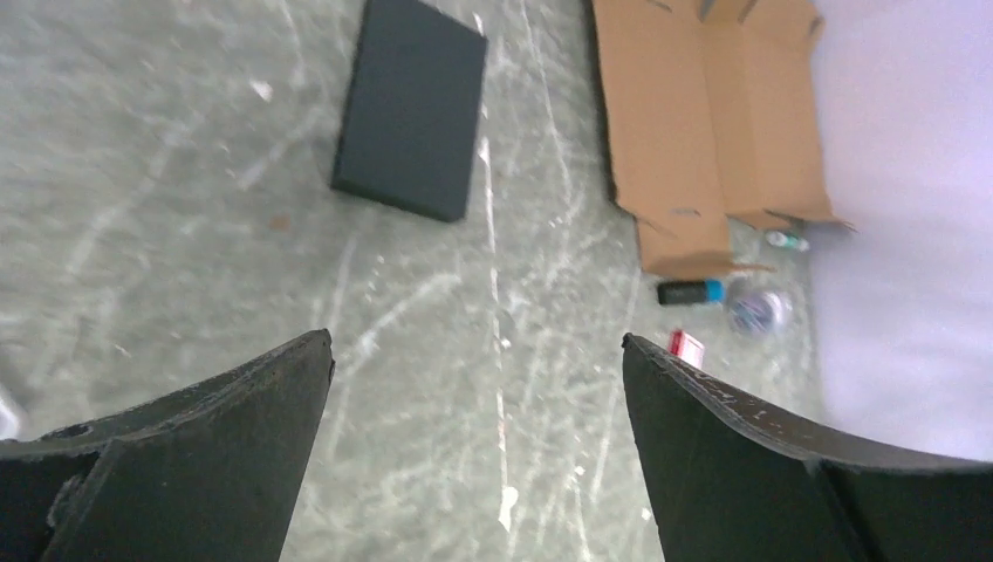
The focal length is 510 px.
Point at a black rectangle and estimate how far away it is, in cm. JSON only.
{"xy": [411, 114], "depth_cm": 36.9}
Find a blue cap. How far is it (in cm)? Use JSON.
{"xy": [714, 287], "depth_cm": 58.6}
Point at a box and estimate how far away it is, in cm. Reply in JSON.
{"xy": [705, 59], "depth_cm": 66.1}
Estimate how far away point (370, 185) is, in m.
0.345
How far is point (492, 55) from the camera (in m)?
0.450
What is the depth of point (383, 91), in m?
0.358
